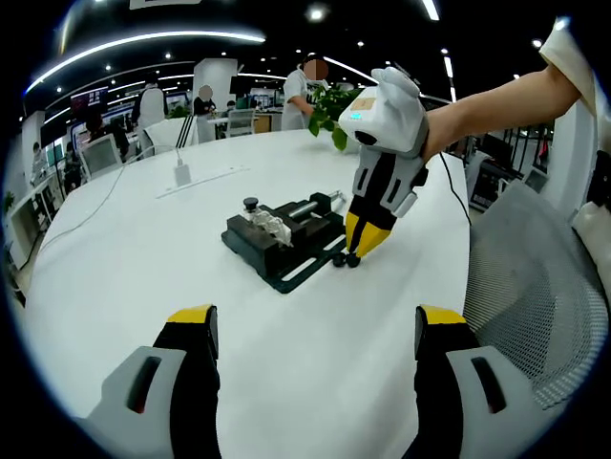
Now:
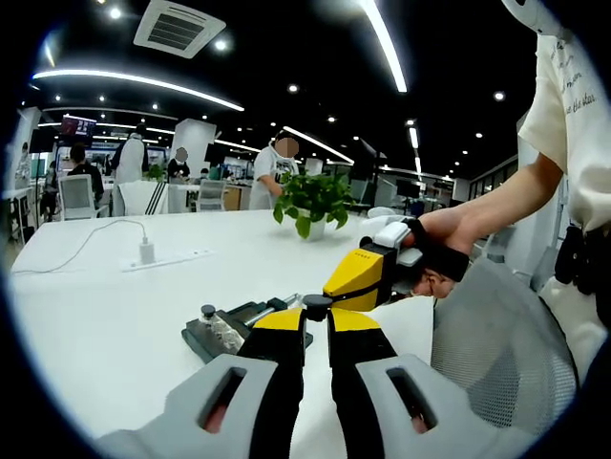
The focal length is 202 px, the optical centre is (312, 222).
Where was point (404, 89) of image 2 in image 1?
[435, 16]
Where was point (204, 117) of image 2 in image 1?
[223, 53]
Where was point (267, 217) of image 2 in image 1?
[301, 134]
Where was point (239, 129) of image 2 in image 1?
[262, 60]
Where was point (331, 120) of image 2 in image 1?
[360, 44]
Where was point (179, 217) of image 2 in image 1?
[210, 144]
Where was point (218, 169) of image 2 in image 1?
[245, 99]
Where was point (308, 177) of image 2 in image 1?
[342, 91]
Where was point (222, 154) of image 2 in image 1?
[248, 85]
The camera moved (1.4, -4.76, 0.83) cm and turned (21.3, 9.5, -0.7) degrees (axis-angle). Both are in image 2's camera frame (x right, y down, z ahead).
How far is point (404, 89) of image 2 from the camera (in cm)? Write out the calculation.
In image 1: (435, 16)
Lens distortion: too large to triangulate
Depth ≈ 251.9 cm
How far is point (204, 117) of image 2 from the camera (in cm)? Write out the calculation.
In image 1: (223, 53)
Lens distortion: too large to triangulate
Depth ≈ 441.4 cm
